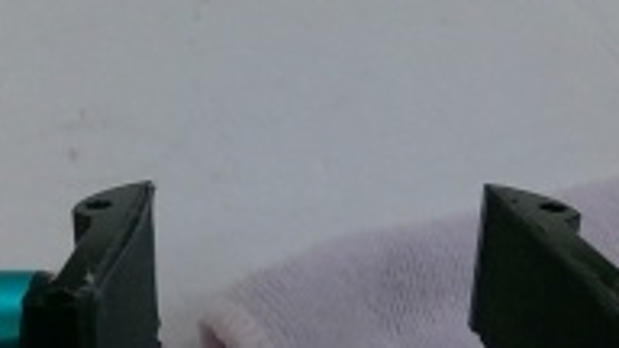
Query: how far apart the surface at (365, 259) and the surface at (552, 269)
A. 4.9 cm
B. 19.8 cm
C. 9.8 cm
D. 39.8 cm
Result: A
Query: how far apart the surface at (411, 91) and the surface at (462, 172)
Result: 2.7 cm
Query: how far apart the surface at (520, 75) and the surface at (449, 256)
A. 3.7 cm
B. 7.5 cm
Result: B
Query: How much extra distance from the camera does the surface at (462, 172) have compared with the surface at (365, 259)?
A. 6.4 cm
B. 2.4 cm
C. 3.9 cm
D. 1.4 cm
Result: C
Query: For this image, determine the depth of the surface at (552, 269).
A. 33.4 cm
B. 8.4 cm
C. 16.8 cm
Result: B
